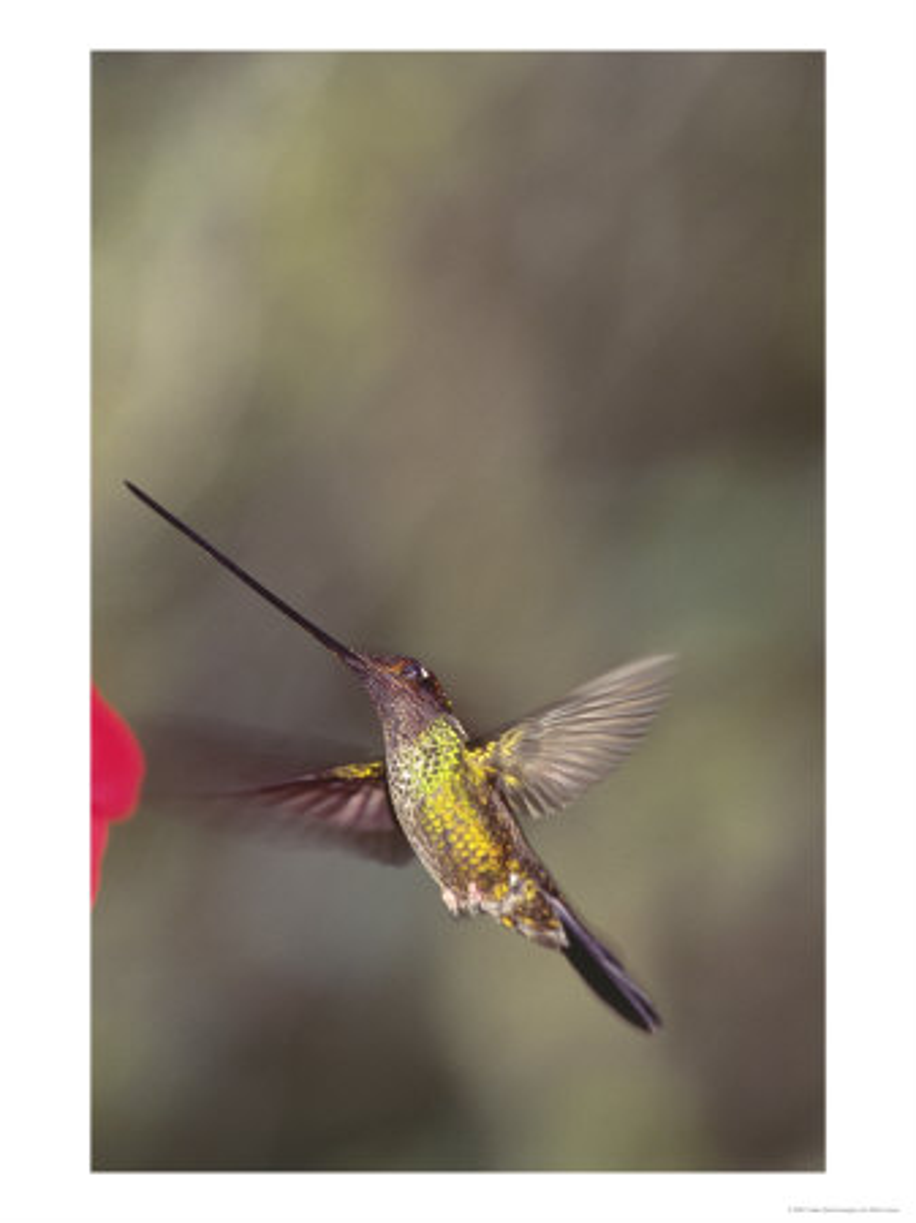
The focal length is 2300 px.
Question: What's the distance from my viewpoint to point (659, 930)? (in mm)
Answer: About 757 millimetres

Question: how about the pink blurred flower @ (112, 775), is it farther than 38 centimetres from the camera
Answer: Yes

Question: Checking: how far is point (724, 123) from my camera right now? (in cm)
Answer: About 72.6 centimetres

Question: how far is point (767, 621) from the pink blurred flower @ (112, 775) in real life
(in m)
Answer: About 0.214 metres

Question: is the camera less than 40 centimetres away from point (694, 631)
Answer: No

